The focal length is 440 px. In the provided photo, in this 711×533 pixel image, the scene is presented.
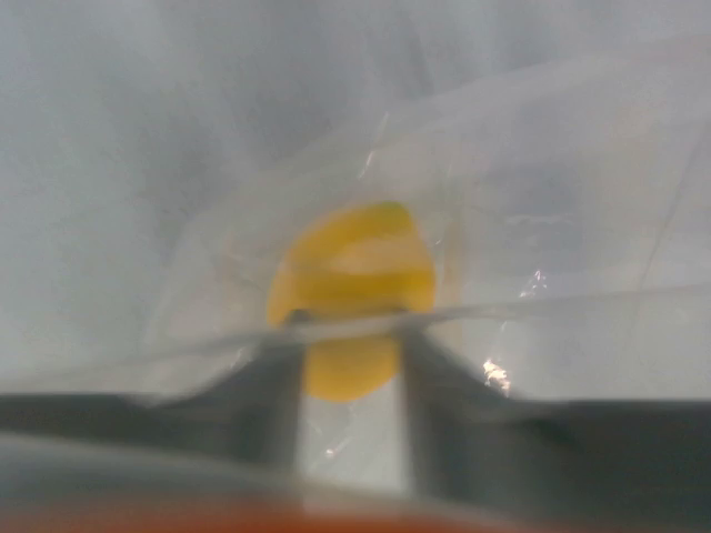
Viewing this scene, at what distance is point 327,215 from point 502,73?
10.7 cm

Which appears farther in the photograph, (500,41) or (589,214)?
(589,214)

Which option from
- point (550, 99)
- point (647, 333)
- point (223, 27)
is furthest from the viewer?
point (647, 333)

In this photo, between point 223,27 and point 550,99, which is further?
point 550,99

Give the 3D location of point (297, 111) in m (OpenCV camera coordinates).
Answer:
(-0.027, -0.070, 0.191)

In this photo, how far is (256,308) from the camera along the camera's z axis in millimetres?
212

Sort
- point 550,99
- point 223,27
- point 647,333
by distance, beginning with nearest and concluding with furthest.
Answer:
1. point 223,27
2. point 550,99
3. point 647,333

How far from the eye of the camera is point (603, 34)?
0.208m

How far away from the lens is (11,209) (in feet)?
0.588

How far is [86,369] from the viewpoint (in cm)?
20.1

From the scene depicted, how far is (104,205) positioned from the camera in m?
0.186

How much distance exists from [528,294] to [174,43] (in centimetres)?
20.8

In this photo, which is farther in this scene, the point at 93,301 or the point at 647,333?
the point at 647,333

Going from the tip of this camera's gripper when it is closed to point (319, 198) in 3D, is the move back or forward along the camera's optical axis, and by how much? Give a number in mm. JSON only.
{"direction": "forward", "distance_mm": 54}

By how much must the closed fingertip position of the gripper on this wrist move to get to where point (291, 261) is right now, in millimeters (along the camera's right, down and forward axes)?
(-30, -22, 58)

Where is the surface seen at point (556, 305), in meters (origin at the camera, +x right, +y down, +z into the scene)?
(0.110, 0.020, 0.242)

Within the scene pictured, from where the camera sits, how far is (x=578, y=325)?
0.248 meters

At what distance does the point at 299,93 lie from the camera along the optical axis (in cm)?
18.9

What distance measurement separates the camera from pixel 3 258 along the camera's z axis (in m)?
0.183

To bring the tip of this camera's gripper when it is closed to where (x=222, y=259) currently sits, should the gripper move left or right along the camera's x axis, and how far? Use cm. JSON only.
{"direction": "left", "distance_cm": 6.2}

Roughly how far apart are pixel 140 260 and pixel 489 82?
0.594 ft

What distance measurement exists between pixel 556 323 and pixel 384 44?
17.3 centimetres

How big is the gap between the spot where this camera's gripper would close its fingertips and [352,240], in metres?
0.067

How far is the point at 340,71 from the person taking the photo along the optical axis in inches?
7.48

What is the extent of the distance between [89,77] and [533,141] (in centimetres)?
20.1

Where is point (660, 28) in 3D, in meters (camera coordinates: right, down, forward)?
(0.149, -0.119, 0.212)

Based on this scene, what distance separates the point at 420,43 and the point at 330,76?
4.3 centimetres
